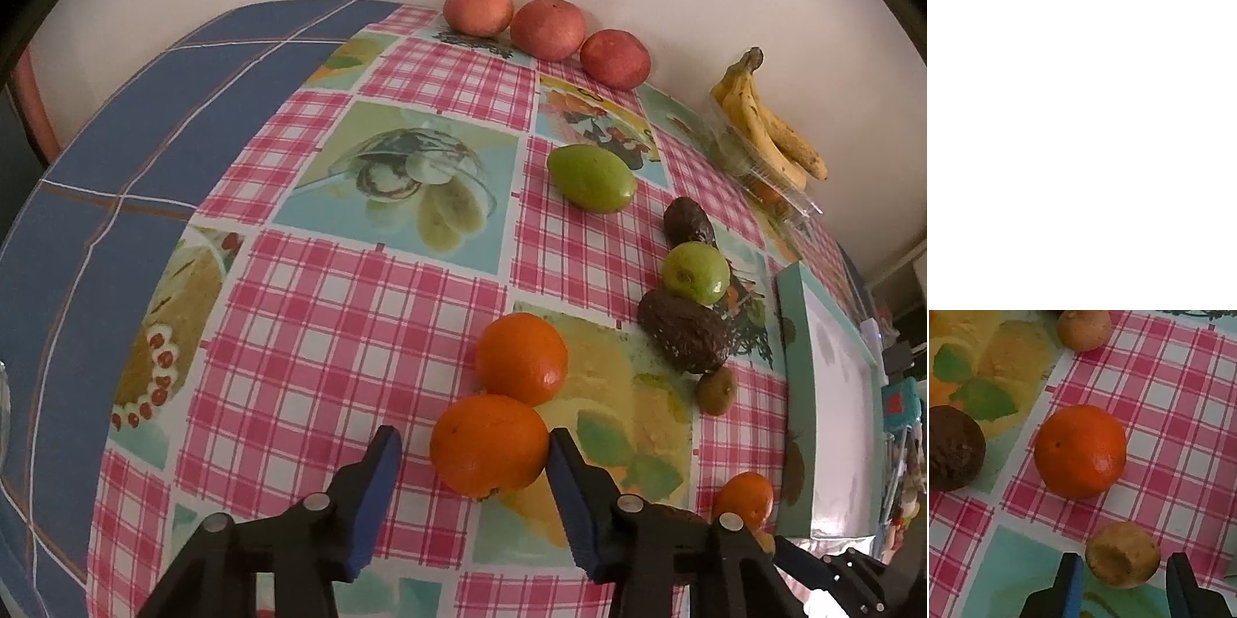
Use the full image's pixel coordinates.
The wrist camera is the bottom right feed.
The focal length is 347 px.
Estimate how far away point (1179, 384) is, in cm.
16.0
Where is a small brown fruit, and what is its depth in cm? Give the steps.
Location: (1122, 553)
Opposite edges: (1097, 532), (1149, 579)
Size in the image = √((1149 - 1097)² + (579 - 532)²) = 70 px
Actual size ≈ 2.5 cm
Depth = focal length · actual size / size in the image = 347 · 2.5 / 70 = 12.4 cm
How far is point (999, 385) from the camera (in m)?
0.164
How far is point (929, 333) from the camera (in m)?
0.179
